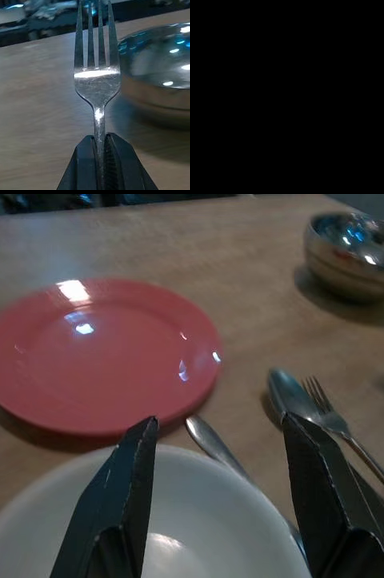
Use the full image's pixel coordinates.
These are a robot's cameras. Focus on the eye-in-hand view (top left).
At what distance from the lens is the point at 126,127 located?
24.2 cm

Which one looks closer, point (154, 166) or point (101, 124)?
point (101, 124)

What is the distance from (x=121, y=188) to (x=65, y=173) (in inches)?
0.78

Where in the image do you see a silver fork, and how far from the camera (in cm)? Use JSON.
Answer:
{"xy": [97, 80], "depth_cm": 12.7}

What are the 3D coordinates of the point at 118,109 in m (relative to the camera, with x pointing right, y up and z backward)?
(0.023, -0.015, -0.270)

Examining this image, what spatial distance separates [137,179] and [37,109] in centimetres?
22.6

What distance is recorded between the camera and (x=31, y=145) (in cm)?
23.6

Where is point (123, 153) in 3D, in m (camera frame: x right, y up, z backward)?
(0.009, -0.019, -0.087)

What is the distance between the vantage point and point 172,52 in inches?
10.89

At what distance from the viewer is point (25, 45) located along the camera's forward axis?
0.507 m

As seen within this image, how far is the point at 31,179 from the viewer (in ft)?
0.652

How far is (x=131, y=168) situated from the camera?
80mm

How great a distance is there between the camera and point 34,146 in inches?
9.18

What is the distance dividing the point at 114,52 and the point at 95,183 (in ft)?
0.257

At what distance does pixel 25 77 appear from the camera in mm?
371

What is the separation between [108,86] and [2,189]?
0.418 ft

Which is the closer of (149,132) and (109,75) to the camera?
(109,75)

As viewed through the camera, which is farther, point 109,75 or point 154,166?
point 154,166
